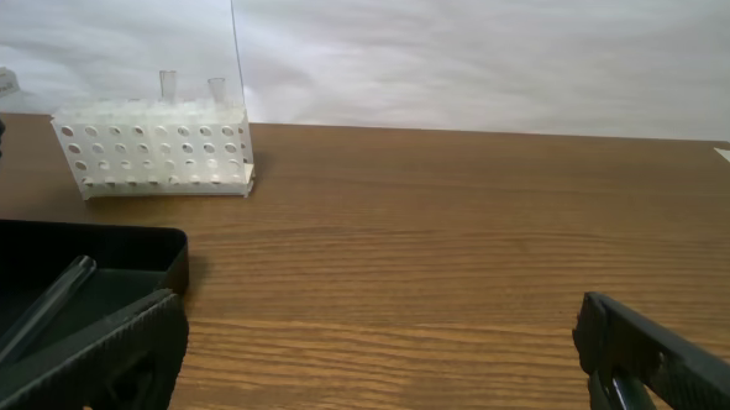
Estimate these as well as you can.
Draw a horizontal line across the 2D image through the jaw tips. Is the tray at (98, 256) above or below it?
above
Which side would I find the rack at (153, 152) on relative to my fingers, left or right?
left
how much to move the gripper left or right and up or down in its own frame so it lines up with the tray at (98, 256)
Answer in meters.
left 0.243 meters, down 0.136 meters
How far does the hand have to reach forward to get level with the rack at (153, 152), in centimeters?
approx. 30.9 centimeters
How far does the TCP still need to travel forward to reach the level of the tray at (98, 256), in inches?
approx. 7.7 inches
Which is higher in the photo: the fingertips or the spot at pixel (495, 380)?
the fingertips
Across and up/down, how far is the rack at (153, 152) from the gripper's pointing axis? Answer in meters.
left 0.240 meters, down 0.088 meters
